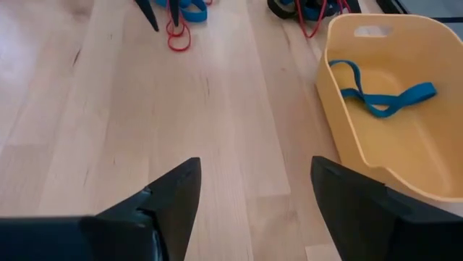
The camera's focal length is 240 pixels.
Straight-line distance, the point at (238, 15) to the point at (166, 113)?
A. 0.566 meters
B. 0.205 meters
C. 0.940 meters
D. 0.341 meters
B
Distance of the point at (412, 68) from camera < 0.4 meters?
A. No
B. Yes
B
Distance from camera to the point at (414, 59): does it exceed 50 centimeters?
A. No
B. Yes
A
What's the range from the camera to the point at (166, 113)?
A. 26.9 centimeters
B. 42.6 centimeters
A
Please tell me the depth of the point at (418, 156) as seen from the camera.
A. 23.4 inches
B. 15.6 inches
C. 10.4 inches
C
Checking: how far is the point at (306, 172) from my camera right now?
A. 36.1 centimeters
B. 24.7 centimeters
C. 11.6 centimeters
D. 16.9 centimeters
B
